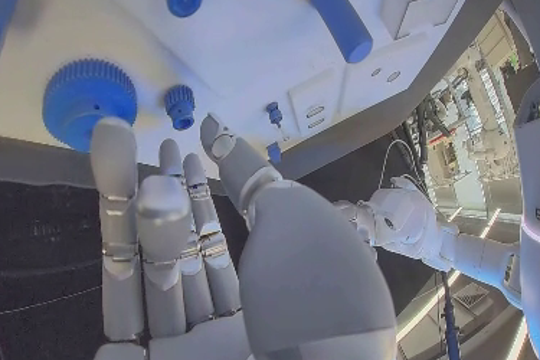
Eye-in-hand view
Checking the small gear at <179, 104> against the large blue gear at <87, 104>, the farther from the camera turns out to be the small gear.
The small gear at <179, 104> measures 21 mm across.
